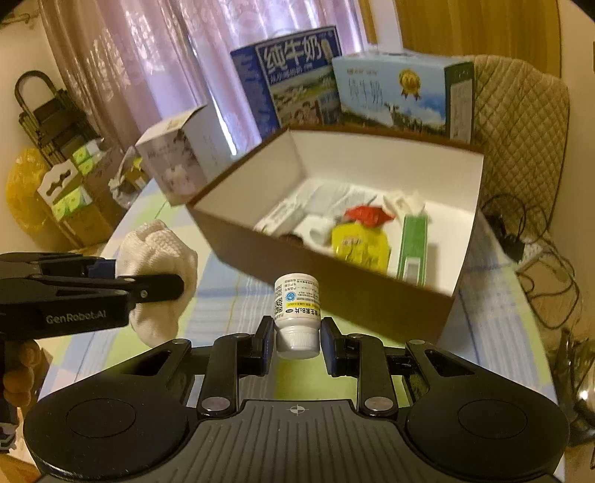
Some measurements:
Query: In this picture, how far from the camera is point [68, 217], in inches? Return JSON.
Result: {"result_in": 40}
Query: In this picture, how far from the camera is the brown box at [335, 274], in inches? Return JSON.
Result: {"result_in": 10}
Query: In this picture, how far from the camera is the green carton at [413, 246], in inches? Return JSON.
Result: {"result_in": 11}
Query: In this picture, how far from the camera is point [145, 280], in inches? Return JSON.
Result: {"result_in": 6}
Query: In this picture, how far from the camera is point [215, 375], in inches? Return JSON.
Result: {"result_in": 3}
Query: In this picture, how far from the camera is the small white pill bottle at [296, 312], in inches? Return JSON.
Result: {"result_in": 5}
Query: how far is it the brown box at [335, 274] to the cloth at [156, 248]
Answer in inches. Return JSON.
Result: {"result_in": 6}
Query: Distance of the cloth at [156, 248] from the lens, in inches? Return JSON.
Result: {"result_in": 7}
